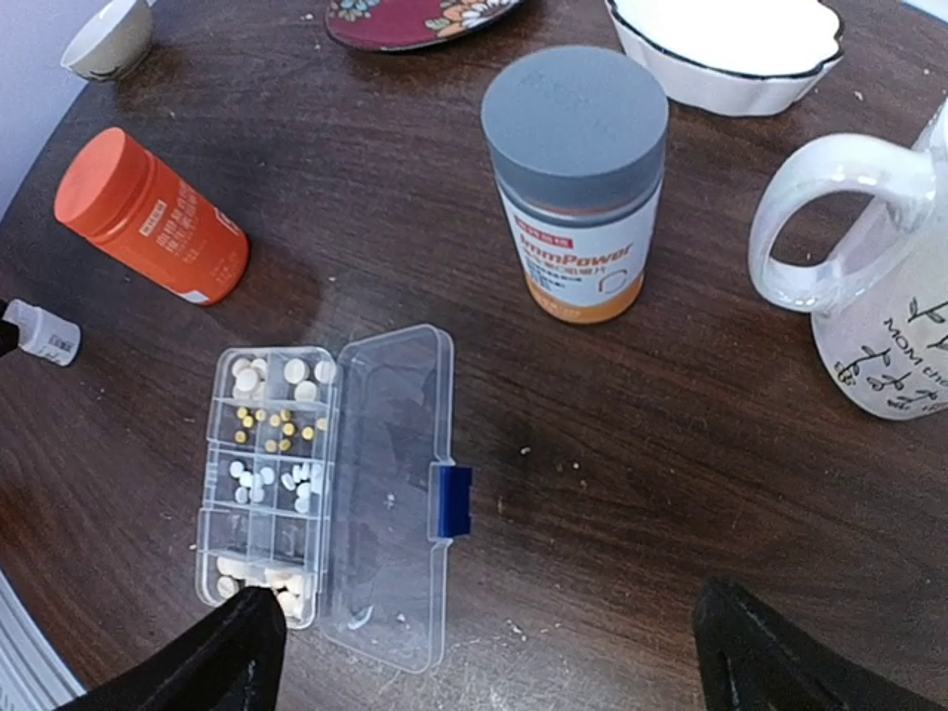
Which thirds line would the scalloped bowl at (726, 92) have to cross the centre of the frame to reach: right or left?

Left

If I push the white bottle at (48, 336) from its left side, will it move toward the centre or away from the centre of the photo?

Toward the centre

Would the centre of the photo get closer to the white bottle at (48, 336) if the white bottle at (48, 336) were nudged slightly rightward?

Yes

